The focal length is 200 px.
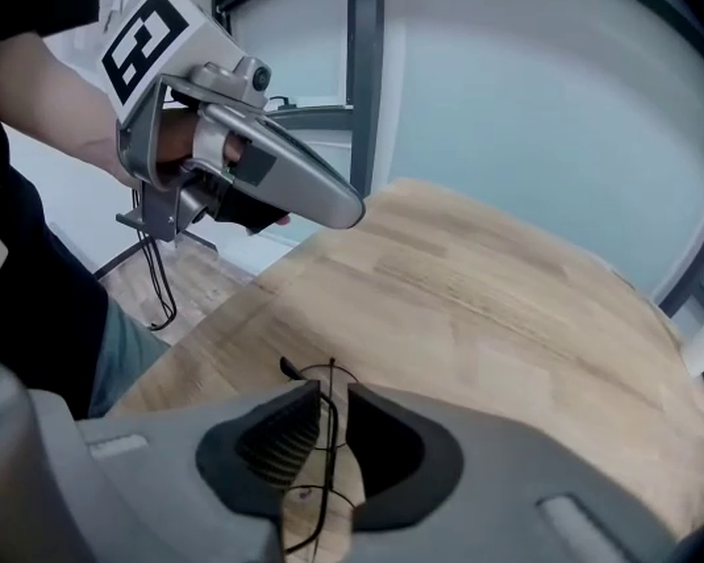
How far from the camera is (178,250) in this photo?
1342 millimetres

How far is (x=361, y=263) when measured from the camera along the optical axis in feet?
0.724

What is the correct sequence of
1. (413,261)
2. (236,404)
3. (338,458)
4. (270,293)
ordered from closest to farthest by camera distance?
(236,404)
(338,458)
(270,293)
(413,261)

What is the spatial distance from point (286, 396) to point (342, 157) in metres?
1.022

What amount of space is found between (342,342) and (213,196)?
0.490 feet

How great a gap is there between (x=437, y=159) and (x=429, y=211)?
0.565 meters

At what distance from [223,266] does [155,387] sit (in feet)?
4.607

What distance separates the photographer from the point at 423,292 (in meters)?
0.195

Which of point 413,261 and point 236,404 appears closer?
point 236,404

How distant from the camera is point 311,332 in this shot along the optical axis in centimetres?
15.2

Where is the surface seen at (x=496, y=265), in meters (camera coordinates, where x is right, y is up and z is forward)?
(0.198, 0.023, 0.245)

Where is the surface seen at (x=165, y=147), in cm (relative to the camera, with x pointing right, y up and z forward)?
(-11.4, 8.6, 7.9)

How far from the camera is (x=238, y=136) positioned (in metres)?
0.079

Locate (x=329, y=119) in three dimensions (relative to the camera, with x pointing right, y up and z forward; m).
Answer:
(-0.083, 0.731, 0.748)

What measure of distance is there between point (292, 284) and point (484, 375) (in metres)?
0.185

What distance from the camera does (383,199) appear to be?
0.376 m

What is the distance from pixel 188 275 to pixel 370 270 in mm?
1509

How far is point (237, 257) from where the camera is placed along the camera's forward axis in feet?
4.016

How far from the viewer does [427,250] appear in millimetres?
251

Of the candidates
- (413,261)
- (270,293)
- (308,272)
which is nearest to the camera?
(270,293)

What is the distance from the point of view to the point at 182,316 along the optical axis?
35.95 inches

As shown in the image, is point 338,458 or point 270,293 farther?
point 270,293

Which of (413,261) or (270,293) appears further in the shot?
(413,261)
